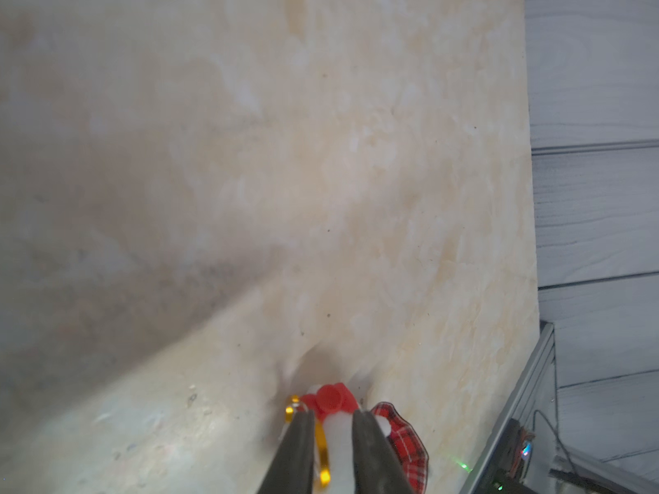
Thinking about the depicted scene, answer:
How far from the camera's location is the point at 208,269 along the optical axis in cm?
11.5

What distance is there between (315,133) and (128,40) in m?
0.082

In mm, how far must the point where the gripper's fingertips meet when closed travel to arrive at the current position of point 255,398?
54

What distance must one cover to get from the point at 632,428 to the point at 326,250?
0.780 m

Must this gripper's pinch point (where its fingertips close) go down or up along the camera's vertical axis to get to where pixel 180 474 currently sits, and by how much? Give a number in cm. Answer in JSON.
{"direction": "down", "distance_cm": 3.4}

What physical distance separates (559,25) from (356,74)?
35.5 centimetres

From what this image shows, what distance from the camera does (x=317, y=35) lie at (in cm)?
14.8

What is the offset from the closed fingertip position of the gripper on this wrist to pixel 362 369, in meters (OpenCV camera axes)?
(0.024, 0.022, 0.089)

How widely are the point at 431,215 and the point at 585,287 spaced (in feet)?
1.367

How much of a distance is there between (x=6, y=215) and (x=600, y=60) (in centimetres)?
53.7

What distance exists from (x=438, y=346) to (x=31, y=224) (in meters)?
0.266

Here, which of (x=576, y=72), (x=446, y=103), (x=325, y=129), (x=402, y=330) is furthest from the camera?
(x=576, y=72)

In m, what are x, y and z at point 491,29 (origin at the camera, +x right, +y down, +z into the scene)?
(0.154, -0.193, 0.276)

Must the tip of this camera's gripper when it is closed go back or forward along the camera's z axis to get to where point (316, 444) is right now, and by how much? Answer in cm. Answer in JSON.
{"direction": "back", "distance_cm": 2.4}

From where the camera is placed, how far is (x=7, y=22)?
3.09 inches

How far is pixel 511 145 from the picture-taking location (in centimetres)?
32.9

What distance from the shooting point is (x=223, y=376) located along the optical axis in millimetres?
121

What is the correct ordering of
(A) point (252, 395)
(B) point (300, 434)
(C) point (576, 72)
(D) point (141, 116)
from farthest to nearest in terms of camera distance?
(C) point (576, 72) → (A) point (252, 395) → (D) point (141, 116) → (B) point (300, 434)

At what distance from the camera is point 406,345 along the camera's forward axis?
0.703 feet

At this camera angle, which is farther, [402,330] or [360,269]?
[402,330]

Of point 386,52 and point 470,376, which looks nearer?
point 386,52

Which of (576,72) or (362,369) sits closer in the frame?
(362,369)

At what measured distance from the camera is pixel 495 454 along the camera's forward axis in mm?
335

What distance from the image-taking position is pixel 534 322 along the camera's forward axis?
436 millimetres

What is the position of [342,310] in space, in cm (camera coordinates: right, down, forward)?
(0.8, 3.7, 16.8)

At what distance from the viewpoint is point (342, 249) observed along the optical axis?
0.542 feet

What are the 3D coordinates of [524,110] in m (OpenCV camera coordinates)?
(0.232, -0.152, 0.344)
